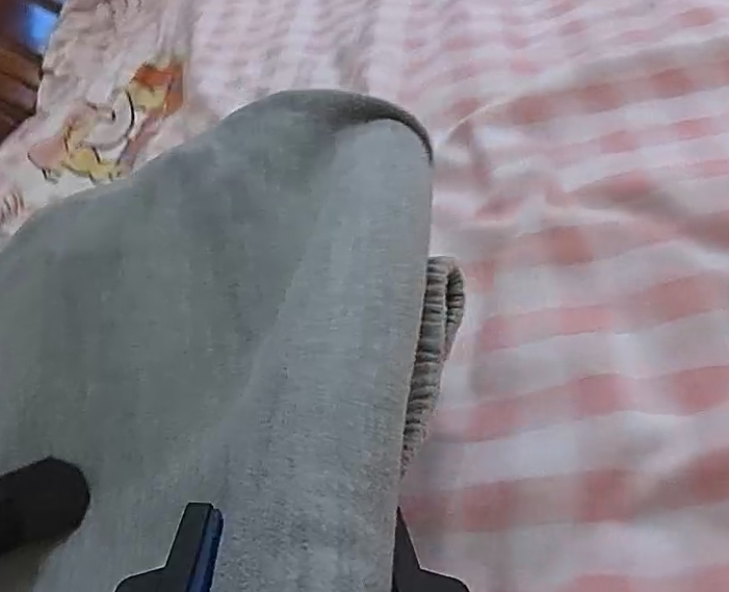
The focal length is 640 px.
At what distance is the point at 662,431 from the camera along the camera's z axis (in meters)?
0.176

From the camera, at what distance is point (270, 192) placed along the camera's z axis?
0.533 ft

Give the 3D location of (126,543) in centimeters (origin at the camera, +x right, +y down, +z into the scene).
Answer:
(-5.1, 5.3, 12.5)

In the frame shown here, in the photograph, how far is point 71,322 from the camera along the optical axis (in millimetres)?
165

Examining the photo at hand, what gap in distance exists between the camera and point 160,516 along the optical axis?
123mm

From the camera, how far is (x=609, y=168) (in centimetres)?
25.9

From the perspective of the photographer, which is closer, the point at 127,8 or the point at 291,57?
the point at 291,57

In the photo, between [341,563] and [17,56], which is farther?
[17,56]

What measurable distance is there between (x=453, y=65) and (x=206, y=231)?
26.5 cm

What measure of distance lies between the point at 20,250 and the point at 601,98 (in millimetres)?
264

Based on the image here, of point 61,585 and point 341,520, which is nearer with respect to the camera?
point 341,520

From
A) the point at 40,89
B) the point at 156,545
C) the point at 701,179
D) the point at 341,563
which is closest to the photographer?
the point at 341,563

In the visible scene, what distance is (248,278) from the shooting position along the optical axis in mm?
149

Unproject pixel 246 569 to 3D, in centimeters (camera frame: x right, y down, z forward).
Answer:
(-1.7, 3.9, 8.5)

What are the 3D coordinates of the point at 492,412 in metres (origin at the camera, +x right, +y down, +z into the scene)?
(0.044, 0.039, 0.212)

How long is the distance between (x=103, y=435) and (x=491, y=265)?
165 millimetres

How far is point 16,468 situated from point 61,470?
0.056 ft

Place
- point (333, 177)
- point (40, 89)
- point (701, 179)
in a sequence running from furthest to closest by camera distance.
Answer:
point (40, 89), point (701, 179), point (333, 177)

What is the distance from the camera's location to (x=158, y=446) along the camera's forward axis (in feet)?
0.447

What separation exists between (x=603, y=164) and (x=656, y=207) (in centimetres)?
3.9

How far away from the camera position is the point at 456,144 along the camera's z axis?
318mm

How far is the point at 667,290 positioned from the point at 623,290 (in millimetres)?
16

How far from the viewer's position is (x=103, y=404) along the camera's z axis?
0.493ft
